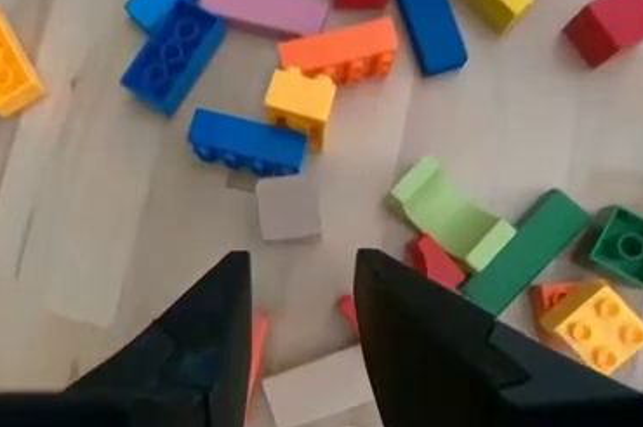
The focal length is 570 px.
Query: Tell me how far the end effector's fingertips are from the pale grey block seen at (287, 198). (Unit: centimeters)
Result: 21.7 cm.
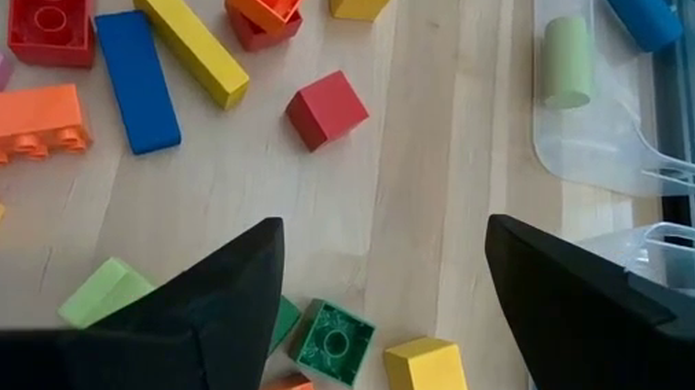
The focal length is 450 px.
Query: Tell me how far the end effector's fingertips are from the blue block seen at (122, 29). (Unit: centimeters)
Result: 19.3 cm.
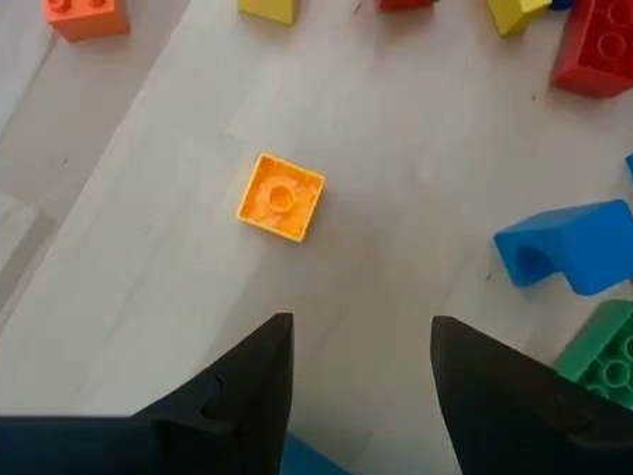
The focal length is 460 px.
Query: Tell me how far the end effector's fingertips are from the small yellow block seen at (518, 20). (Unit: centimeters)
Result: 19.3 cm.
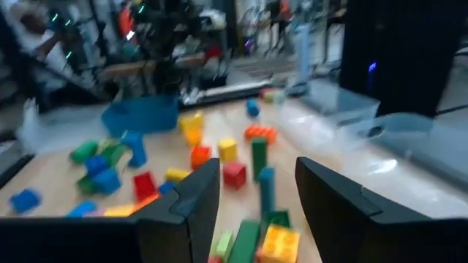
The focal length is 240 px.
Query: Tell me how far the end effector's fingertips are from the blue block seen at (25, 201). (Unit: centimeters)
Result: 44.8 cm.
